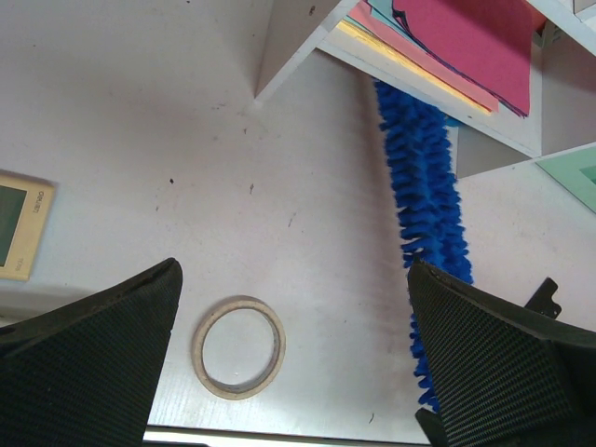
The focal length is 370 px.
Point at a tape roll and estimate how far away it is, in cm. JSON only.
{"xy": [245, 390], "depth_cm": 35.2}
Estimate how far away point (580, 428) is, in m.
0.063
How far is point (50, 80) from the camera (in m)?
0.315
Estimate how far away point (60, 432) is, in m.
0.077
